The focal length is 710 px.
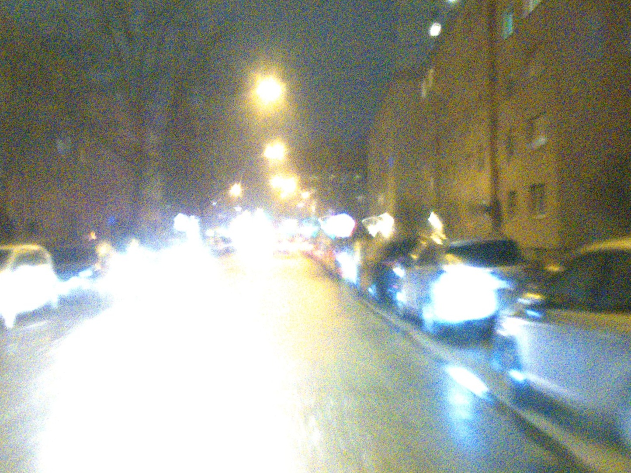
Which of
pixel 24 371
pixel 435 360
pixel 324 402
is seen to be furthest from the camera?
pixel 435 360

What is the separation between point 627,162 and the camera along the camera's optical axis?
88.7 ft

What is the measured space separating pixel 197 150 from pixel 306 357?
40.4 m

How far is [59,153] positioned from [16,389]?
19.6 metres

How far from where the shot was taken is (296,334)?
11635 millimetres

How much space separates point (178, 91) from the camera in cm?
4916

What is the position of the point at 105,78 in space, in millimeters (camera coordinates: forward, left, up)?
(25508, 7654, 5473)

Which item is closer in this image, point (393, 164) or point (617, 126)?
point (617, 126)

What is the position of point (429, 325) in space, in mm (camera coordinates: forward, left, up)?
(11095, -1778, -1325)

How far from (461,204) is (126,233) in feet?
91.1

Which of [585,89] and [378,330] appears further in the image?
[585,89]

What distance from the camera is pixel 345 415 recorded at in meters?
6.41

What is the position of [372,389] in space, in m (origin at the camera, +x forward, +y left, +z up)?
(7.44, -0.61, -1.54)

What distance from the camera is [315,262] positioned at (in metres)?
47.9

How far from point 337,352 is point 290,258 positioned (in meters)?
44.2

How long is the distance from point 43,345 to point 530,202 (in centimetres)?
2542

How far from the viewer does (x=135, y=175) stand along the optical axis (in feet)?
163

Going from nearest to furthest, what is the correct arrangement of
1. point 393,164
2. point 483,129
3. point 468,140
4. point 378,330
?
point 378,330 < point 483,129 < point 468,140 < point 393,164

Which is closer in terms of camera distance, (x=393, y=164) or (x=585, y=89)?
(x=585, y=89)

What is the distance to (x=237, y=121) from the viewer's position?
168 feet

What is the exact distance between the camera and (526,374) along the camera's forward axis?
6543mm

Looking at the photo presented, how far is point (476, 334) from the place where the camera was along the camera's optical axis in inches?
427

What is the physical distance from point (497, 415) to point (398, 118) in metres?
55.8
